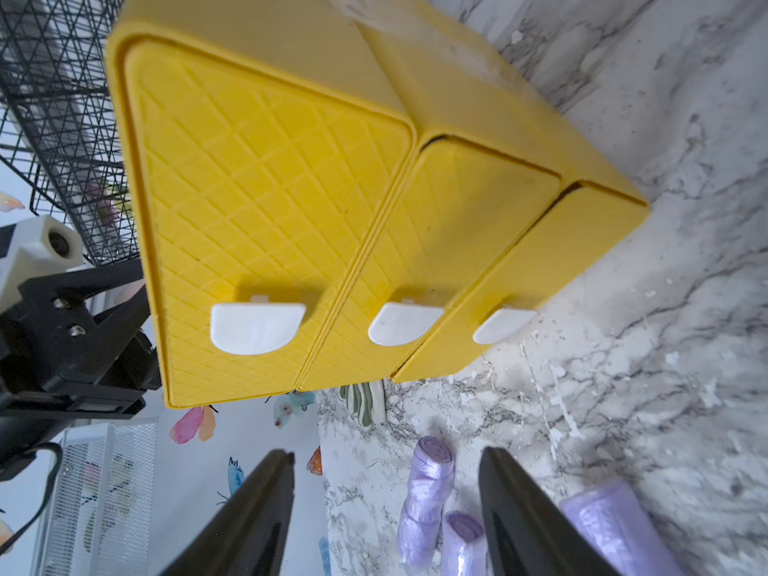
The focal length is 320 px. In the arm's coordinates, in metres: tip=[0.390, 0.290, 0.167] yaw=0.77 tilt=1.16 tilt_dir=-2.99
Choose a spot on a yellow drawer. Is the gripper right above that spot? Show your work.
Yellow drawer: pixel (594, 217)
Spot straight below the gripper: (648, 405)
Offset right in the image ≈ 0.002 m
Offset up in the image ≈ 0.088 m
Image right, in the arm's axes = (cos(yaw), sin(yaw)) = (cos(0.77), sin(0.77)) = (0.718, 0.696)
Image up, in the arm's axes = (-sin(yaw), cos(yaw)) = (-0.696, 0.718)
Move = offset right × image right + offset up × image up = 0.002 × (0.718, 0.696) + 0.088 × (-0.696, 0.718) = (-0.060, 0.065) m
Goal = tip + move = (0.390, 0.290) + (-0.060, 0.065) = (0.330, 0.355) m
Distance to move = √((-0.060)² + 0.065²) = 0.088 m
Lined up (within 0.02 m)? 0.088 ≥ 0.02, so no
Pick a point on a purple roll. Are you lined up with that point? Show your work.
Purple roll: pixel (431, 464)
Spot straight below the gripper: (648, 405)
Offset right in the image ≈ -0.154 m
Offset up in the image ≈ -0.078 m
Image right, in the arm's axes = (cos(yaw), sin(yaw)) = (cos(0.77), sin(0.77)) = (0.718, 0.696)
Image up, in the arm's axes = (-sin(yaw), cos(yaw)) = (-0.696, 0.718)
Move = offset right × image right + offset up × image up = -0.154 × (0.718, 0.696) + (-0.078) × (-0.696, 0.718) = (-0.056, -0.163) m
Goal = tip + move = (0.390, 0.290) + (-0.056, -0.163) = (0.334, 0.127) m
Distance to move = √((-0.056)² + (-0.163)²) = 0.172 m
Lined up (within 0.02 m)? 0.172 ≥ 0.02, so no
